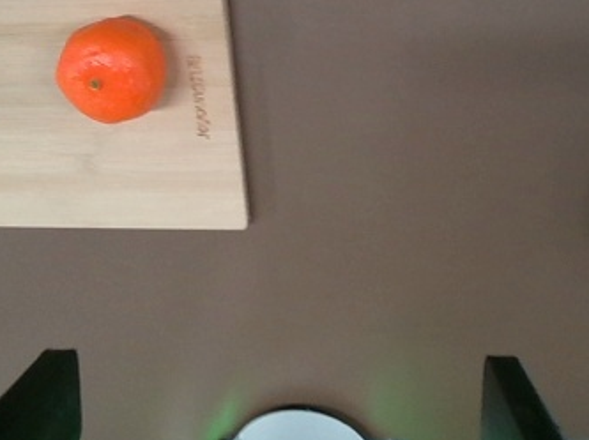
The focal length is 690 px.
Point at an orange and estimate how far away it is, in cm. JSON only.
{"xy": [114, 60], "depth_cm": 46.6}
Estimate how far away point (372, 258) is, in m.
0.598
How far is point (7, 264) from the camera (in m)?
0.632
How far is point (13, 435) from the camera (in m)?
0.118
